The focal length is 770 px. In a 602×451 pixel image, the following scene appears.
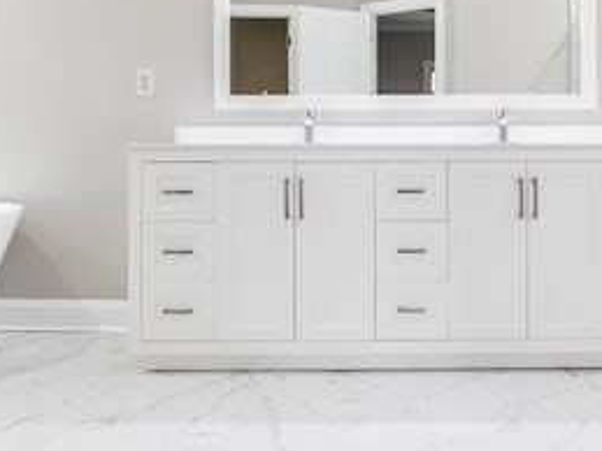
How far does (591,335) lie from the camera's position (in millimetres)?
2566

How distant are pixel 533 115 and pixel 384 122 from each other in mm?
614

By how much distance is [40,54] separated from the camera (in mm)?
3251

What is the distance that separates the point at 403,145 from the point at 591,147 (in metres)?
0.64

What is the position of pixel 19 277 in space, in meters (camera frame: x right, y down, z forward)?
(-1.13, 0.20, 3.38)

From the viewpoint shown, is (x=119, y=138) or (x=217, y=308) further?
(x=119, y=138)

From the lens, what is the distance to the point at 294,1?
3108mm

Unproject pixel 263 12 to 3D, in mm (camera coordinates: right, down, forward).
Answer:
(-149, -880, 3128)

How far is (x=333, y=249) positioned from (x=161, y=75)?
1.14 m

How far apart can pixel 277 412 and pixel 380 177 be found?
2.67ft

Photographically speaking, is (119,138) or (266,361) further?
(119,138)

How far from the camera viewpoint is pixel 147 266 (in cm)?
270

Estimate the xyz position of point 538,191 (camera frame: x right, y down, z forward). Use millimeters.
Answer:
(809, -114, 2543)

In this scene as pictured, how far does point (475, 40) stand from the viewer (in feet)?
9.94

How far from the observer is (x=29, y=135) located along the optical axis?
3297mm

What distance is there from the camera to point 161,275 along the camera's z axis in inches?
106

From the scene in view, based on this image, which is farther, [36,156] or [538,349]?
[36,156]

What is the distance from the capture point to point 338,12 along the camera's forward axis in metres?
3.09

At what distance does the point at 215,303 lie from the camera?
2.69 metres

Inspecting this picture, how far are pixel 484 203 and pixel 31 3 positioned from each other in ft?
6.65

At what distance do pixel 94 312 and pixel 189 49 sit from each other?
115 cm
